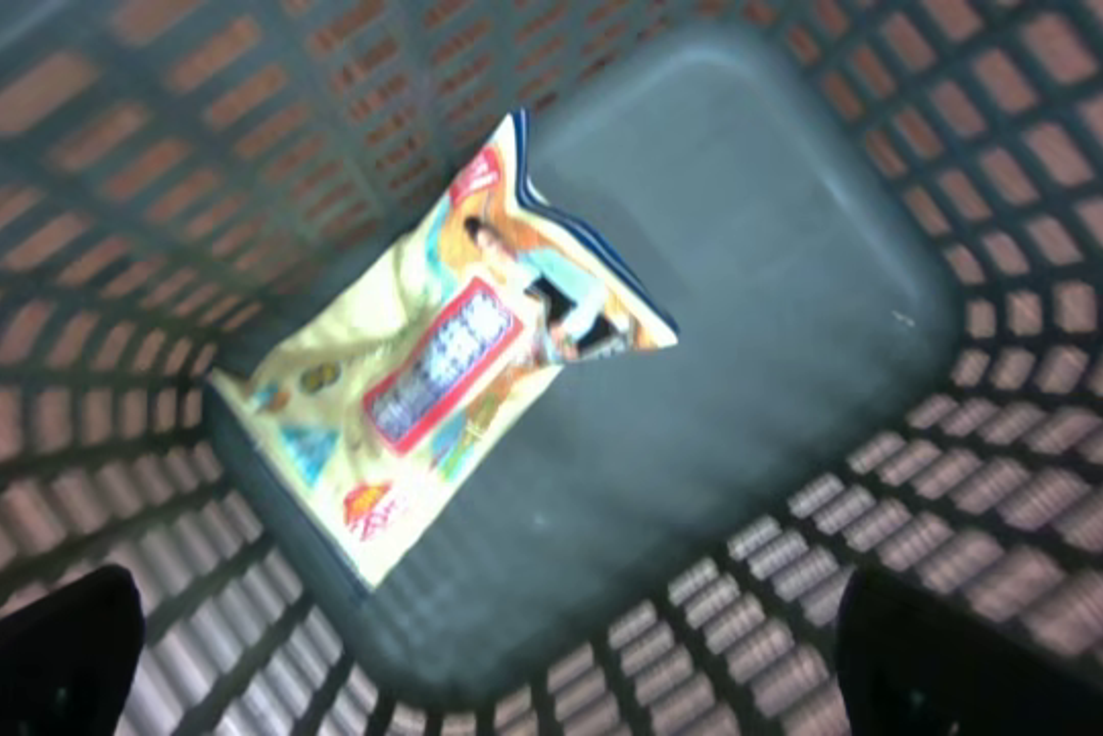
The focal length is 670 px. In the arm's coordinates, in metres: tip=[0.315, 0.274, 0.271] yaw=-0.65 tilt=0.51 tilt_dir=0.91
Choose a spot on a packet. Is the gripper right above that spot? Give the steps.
Packet: at (499, 297)
Where the gripper would land: (471, 466)
Gap right in the image: about 0.012 m
Gap up in the image: about 0.077 m
Image right, in the arm's axes = (cos(yaw), sin(yaw)) = (cos(-0.65), sin(-0.65)) = (0.796, -0.605)
Image up, in the arm's axes = (-sin(yaw), cos(yaw)) = (0.605, 0.796)
Move = gap right * image right + gap up * image up = 0.012 * (0.796, -0.605) + 0.077 * (0.605, 0.796) = (0.056, 0.054) m
New position = tip + move = (0.315, 0.274) + (0.056, 0.054) = (0.371, 0.328) m
Distance to move = sqrt(0.056^2 + 0.054^2) = 0.078 m
Lined up (within 0.02 m)? 0.078 >= 0.02, so no
